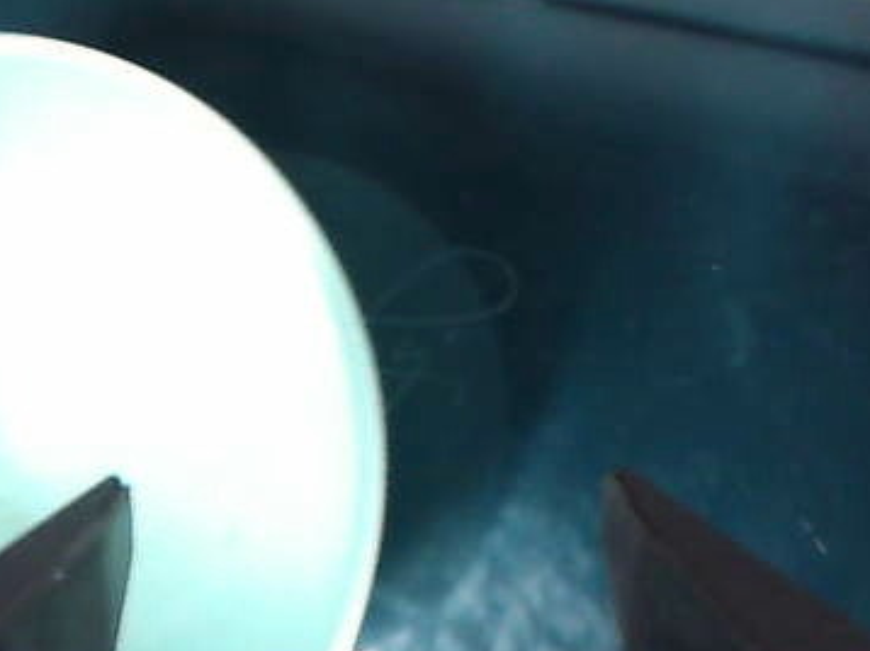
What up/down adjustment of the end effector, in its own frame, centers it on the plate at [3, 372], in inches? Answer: Down: 0.9in.
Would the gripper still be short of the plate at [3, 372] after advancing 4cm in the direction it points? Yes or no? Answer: Yes.
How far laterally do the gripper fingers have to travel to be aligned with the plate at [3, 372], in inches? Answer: Left: 2.6in.
